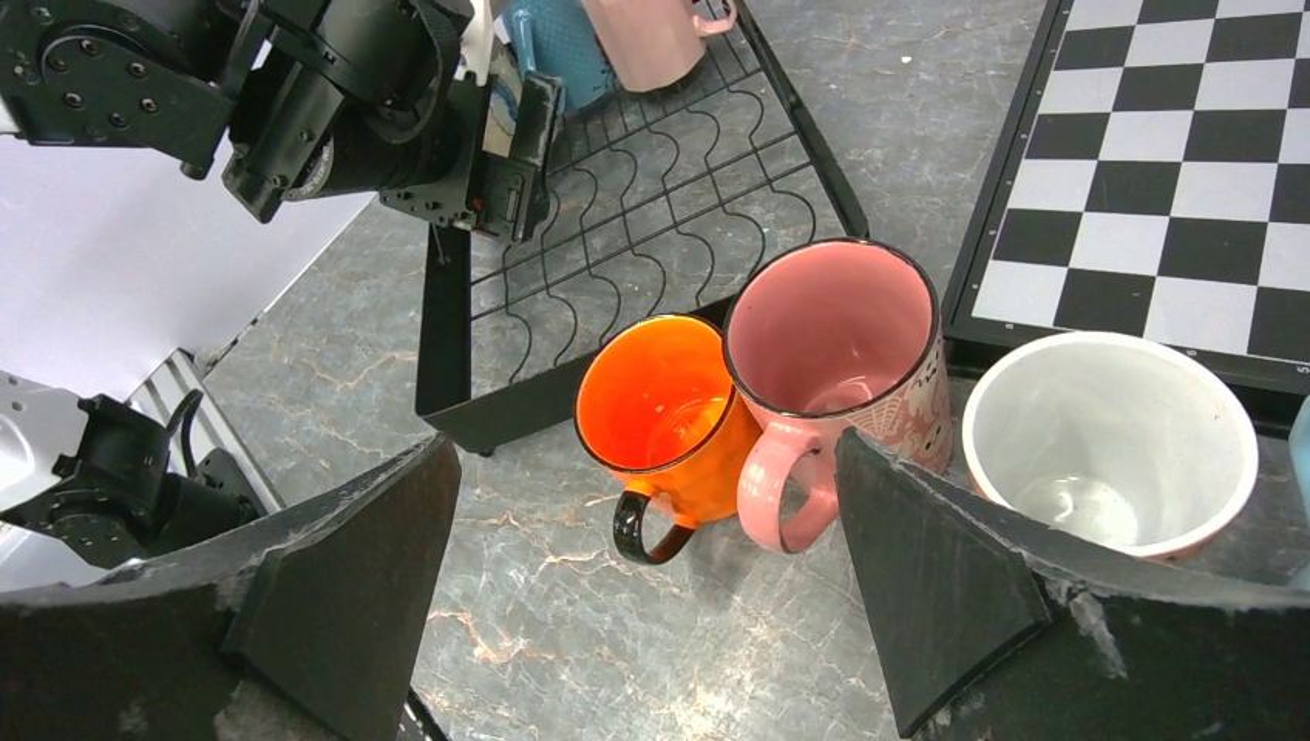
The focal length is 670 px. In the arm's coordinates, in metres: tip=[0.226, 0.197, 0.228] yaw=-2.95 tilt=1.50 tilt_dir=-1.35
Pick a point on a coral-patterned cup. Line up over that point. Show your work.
Coral-patterned cup: pixel (834, 323)
Where the gripper would land: (829, 651)
Error right in the image ≈ 0.036 m
Error up in the image ≈ 0.131 m
Image right, in the arm's axes = (cos(yaw), sin(yaw)) = (cos(-2.95), sin(-2.95)) = (-0.982, -0.190)
Image up, in the arm's axes = (-sin(yaw), cos(yaw)) = (0.190, -0.982)
Move = error right · image right + error up · image up = 0.036 · (-0.982, -0.190) + 0.131 · (0.190, -0.982) = (-0.010, -0.135) m
Target = tip + move = (0.226, 0.197) + (-0.010, -0.135) = (0.216, 0.062) m
Length of the move = √((-0.010)² + (-0.135)²) = 0.135 m
Lined up before the move (within 0.02 m)? 0.135 ≥ 0.02, so no
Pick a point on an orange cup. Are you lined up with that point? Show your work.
Orange cup: pixel (666, 425)
Where the gripper would land: (829, 651)
Error right in the image ≈ -0.070 m
Error up in the image ≈ 0.124 m
Image right, in the arm's axes = (cos(yaw), sin(yaw)) = (cos(-2.95), sin(-2.95)) = (-0.982, -0.190)
Image up, in the arm's axes = (-sin(yaw), cos(yaw)) = (0.190, -0.982)
Move = error right · image right + error up · image up = -0.070 · (-0.982, -0.190) + 0.124 · (0.190, -0.982) = (0.092, -0.108) m
Target = tip + move = (0.226, 0.197) + (0.092, -0.108) = (0.318, 0.089) m
Length of the move = √(0.092² + (-0.108)²) = 0.142 m
Lined up (within 0.02 m)? 0.142 ≥ 0.02, so no
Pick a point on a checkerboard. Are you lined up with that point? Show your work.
Checkerboard: pixel (1143, 215)
Where the gripper would land: (829, 651)
Error right in the image ≈ 0.187 m
Error up in the image ≈ 0.176 m
Image right, in the arm's axes = (cos(yaw), sin(yaw)) = (cos(-2.95), sin(-2.95)) = (-0.982, -0.190)
Image up, in the arm's axes = (-sin(yaw), cos(yaw)) = (0.190, -0.982)
Move = error right · image right + error up · image up = 0.187 · (-0.982, -0.190) + 0.176 · (0.190, -0.982) = (-0.150, -0.208) m
Target = tip + move = (0.226, 0.197) + (-0.150, -0.208) = (0.076, -0.011) m
Length of the move = √((-0.150)² + (-0.208)²) = 0.256 m
Lined up (within 0.02 m)? 0.256 ≥ 0.02, so no
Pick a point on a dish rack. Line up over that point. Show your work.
Dish rack: pixel (697, 184)
Where the gripper would land: (829, 651)
Error right in the image ≈ -0.049 m
Error up in the image ≈ 0.344 m
Image right, in the arm's axes = (cos(yaw), sin(yaw)) = (cos(-2.95), sin(-2.95)) = (-0.982, -0.190)
Image up, in the arm's axes = (-sin(yaw), cos(yaw)) = (0.190, -0.982)
Move = error right · image right + error up · image up = -0.049 · (-0.982, -0.190) + 0.344 · (0.190, -0.982) = (0.113, -0.328) m
Target = tip + move = (0.226, 0.197) + (0.113, -0.328) = (0.339, -0.131) m
Length of the move = √(0.113² + (-0.328)²) = 0.347 m
Lined up before the move (within 0.02 m)? 0.347 ≥ 0.02, so no
